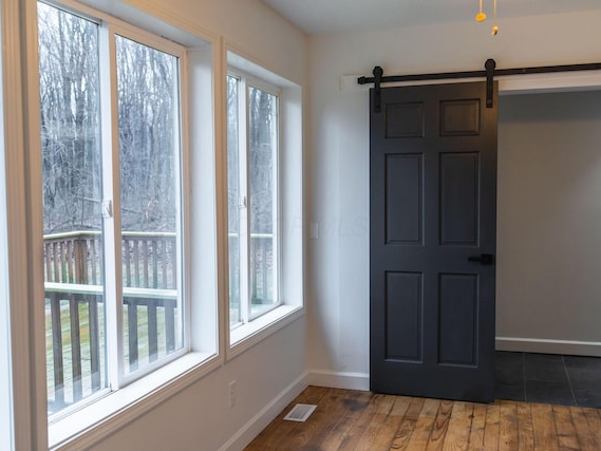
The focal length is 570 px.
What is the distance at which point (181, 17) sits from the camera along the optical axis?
97.6 inches

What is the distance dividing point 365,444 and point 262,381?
0.70 metres

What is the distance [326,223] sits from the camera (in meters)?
4.15

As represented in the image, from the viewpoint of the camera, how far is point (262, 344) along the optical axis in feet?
11.2

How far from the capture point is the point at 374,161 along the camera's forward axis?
3.90 m

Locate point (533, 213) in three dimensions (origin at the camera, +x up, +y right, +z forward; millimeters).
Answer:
(101, 2026, 4916)

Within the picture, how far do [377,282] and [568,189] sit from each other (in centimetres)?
209

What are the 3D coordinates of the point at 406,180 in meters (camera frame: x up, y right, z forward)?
(0.31, 0.72, 3.86)

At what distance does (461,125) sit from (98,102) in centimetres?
240

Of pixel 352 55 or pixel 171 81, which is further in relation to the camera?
pixel 352 55

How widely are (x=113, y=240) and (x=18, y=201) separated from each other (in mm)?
655

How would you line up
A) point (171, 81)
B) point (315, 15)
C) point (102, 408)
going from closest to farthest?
point (102, 408) < point (171, 81) < point (315, 15)

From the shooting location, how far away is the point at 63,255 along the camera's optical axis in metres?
2.01

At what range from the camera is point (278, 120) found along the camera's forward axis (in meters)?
4.01

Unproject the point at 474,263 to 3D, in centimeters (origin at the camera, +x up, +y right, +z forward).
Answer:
(-25, 116, 376)

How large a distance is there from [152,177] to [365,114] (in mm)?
1931

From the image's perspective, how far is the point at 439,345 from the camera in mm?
3851

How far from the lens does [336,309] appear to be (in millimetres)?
4160

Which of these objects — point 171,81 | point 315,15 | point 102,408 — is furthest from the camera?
point 315,15

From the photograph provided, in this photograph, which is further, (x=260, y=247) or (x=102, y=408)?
(x=260, y=247)

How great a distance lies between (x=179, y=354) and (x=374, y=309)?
164 centimetres

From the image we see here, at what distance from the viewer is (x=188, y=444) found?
8.43 feet

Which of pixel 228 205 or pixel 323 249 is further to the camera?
pixel 323 249
